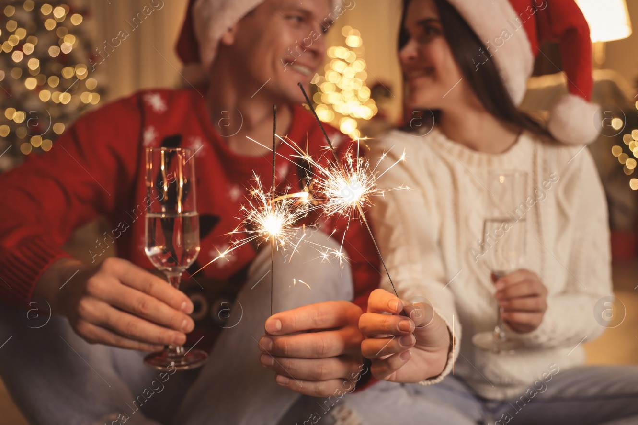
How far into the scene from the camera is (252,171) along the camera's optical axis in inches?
41.9

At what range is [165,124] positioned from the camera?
112cm

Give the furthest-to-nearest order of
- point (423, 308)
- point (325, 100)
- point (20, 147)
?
point (325, 100), point (20, 147), point (423, 308)

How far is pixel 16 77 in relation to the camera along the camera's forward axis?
3.92 m

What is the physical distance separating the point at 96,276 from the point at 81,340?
23 cm

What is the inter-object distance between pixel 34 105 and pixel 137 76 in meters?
1.50

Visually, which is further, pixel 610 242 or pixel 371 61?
pixel 371 61

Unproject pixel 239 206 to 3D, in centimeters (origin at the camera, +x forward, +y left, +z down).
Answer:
(107, 16, -1)

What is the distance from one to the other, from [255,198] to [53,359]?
39 cm

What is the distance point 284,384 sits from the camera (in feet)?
1.99

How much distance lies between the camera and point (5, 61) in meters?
3.95

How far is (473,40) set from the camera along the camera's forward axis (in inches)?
39.1

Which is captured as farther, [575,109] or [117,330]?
[575,109]

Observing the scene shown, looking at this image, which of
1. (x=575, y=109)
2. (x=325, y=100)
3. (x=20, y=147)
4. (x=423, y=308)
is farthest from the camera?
(x=325, y=100)

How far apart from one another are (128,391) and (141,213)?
361 mm

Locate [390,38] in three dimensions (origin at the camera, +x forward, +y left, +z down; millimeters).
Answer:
(4902, -640, -1559)

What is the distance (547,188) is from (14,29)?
4.07 metres

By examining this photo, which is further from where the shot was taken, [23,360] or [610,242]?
[610,242]

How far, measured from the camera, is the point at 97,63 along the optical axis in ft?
14.4

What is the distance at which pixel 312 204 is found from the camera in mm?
630

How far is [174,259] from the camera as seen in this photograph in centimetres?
69

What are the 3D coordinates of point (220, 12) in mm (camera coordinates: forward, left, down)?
(1119, 201, -407)

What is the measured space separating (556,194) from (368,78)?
4.03 meters
